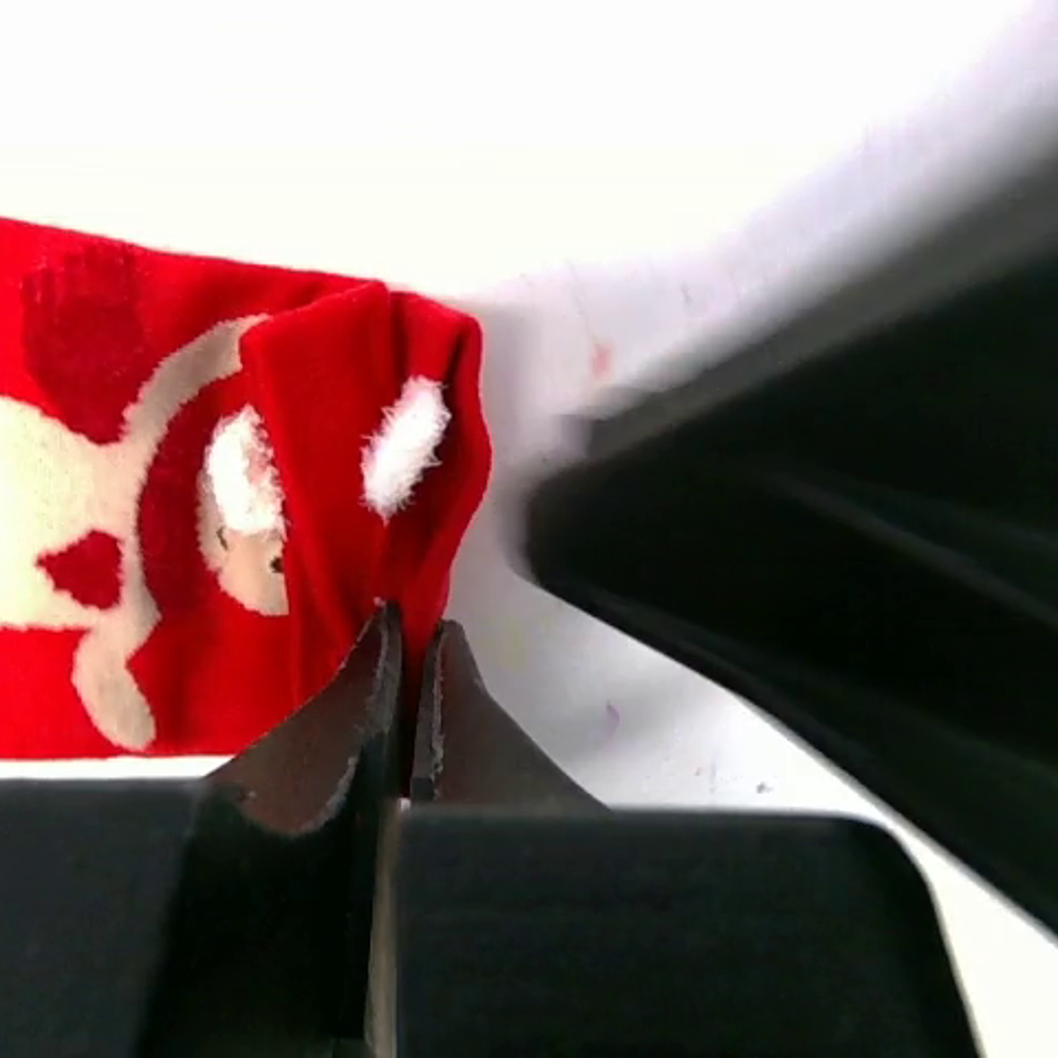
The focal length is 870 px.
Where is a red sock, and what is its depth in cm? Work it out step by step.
Pixel: (95, 490)
Endpoints: (50, 757), (135, 248)
Apparent size = √((135 − 50)² + (757 − 248)²) = 516 px
Actual size ≈ 8.5 cm
Depth = focal length × actual size / apparent size = 870 × 8.5 / 516 = 14.3 cm
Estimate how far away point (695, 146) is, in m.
0.153
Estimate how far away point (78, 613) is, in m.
0.141
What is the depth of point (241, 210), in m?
0.141
